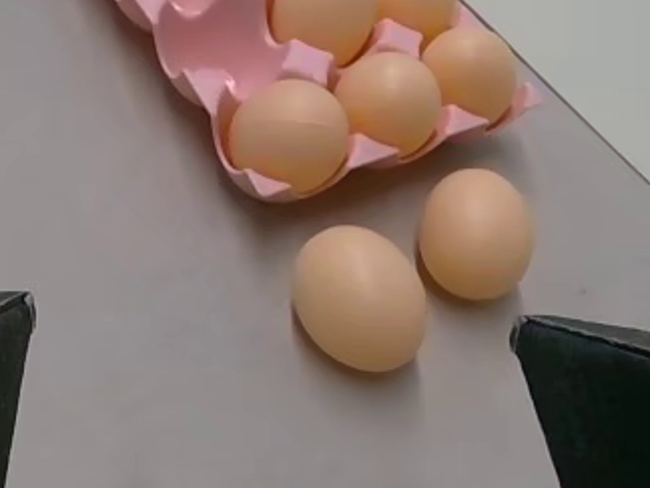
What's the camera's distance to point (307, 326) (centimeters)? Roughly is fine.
It's 25cm away.
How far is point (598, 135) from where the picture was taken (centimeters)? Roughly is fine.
About 37cm.
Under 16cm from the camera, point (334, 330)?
No
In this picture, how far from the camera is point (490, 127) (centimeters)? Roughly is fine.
I'd estimate 33cm.
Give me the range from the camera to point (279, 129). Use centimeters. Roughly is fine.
26cm.
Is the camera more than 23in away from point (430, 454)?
No
